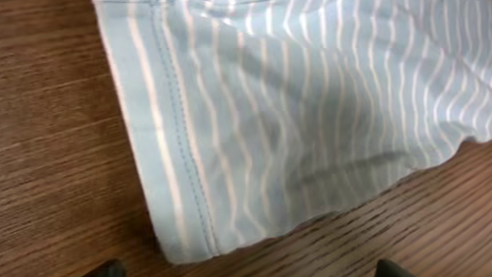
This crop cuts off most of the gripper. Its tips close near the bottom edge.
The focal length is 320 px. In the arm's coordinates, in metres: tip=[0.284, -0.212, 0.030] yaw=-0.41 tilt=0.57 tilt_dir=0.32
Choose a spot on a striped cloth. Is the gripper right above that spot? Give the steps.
Striped cloth: pixel (305, 91)
Where the gripper would land: (215, 243)
Gap right in the image ≈ 0.048 m
Gap up in the image ≈ 0.062 m
Image right, in the arm's axes = (cos(yaw), sin(yaw)) = (cos(-0.41), sin(-0.41)) = (0.917, -0.399)
Image up, in the arm's axes = (-sin(yaw), cos(yaw)) = (0.399, 0.917)
Move = gap right * image right + gap up * image up = 0.048 * (0.917, -0.399) + 0.062 * (0.399, 0.917) = (0.069, 0.038) m
Goal = tip + move = (0.284, -0.212) + (0.069, 0.038) = (0.353, -0.174) m
Distance to move = sqrt(0.069^2 + 0.038^2) = 0.079 m
Lined up (within 0.02 m)? 0.079 >= 0.02, so no
